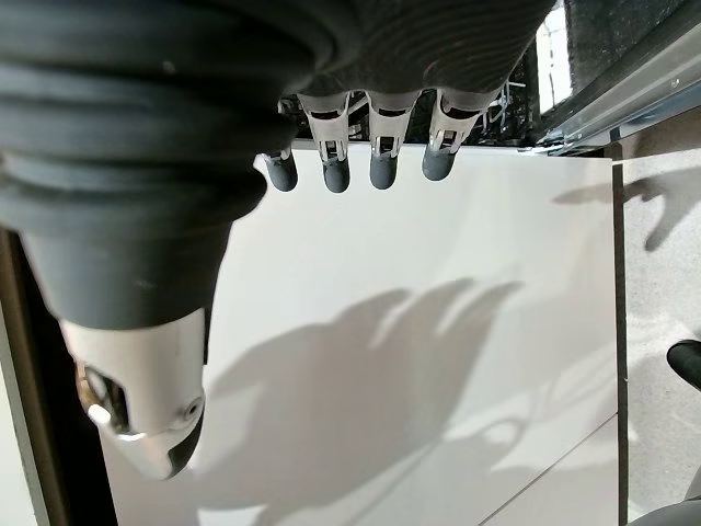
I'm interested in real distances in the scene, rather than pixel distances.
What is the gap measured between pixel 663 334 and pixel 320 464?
61.2 centimetres

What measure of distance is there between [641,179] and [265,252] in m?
0.631

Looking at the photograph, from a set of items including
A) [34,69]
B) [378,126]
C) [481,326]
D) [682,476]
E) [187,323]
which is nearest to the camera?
[34,69]

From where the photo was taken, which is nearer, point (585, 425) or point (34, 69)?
point (34, 69)

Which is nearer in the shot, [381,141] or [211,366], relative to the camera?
[381,141]

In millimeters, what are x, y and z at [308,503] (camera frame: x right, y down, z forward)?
(-20, 176, 275)

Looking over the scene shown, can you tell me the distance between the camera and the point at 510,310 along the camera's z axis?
0.423 metres

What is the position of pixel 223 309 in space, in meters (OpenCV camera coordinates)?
(-0.073, 0.020, 0.232)

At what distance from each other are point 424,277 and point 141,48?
316 mm

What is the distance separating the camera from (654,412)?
1.907 ft

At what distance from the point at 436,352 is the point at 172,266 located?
32.7cm

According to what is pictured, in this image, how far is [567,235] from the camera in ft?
1.700

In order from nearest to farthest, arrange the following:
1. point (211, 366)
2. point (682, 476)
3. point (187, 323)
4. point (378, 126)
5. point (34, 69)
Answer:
1. point (34, 69)
2. point (187, 323)
3. point (378, 126)
4. point (211, 366)
5. point (682, 476)

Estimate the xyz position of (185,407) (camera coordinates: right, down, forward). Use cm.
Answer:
(-3.4, 2.9, 8.0)

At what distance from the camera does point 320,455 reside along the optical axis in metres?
0.279

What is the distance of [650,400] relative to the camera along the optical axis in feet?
1.915

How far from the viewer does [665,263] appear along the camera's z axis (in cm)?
54.4

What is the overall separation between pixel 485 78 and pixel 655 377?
0.727m

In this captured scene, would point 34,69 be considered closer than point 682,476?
Yes

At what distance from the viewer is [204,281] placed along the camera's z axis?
7.0 cm

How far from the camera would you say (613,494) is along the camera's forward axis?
2.111ft

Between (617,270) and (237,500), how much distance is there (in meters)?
0.667

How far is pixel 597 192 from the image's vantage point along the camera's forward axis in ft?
1.856
